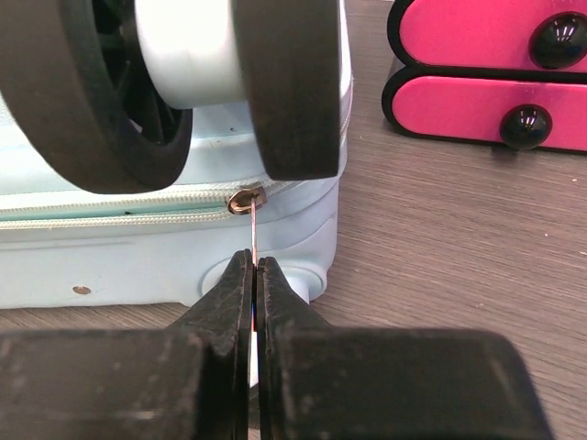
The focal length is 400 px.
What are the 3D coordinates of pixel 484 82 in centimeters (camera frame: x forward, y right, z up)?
(28.0, 13.0, 9.4)

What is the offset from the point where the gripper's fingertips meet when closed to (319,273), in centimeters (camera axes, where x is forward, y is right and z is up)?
(7.4, 2.9, -1.3)

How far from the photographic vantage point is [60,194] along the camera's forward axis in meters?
0.164

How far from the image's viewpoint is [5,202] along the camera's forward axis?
168 mm

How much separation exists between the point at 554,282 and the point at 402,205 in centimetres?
10.2

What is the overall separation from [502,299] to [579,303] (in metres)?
0.039

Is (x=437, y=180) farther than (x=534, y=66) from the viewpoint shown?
Yes

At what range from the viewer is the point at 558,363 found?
0.215 meters

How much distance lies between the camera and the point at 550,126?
27.4 centimetres

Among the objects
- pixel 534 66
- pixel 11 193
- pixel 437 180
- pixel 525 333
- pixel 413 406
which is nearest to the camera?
pixel 413 406

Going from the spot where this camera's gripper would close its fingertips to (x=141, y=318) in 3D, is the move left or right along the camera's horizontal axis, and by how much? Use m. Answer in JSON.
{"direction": "left", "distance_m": 0.085}

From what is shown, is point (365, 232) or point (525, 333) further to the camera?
point (365, 232)

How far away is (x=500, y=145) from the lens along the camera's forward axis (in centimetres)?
32.2

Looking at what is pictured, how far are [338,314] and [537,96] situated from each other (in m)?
0.196

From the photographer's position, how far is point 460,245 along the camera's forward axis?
26.7cm

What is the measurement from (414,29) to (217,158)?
19.6cm

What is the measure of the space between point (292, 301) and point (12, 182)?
0.145m

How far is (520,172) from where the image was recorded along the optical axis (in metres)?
0.302

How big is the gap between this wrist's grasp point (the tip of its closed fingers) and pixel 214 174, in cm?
3.8

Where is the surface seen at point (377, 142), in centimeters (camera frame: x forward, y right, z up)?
(34.0, 7.0, 6.5)

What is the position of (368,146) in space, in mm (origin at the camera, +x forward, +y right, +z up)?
(338, 62, 62)

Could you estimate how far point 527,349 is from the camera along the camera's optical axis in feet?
0.723

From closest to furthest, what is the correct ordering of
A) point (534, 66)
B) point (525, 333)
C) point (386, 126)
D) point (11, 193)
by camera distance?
point (11, 193) → point (525, 333) → point (534, 66) → point (386, 126)

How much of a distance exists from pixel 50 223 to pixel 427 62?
257 millimetres

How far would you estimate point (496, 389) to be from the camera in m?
0.033

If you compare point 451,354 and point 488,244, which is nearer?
point 451,354

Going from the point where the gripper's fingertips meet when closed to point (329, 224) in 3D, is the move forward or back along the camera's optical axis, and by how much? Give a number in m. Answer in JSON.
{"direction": "forward", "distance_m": 0.054}
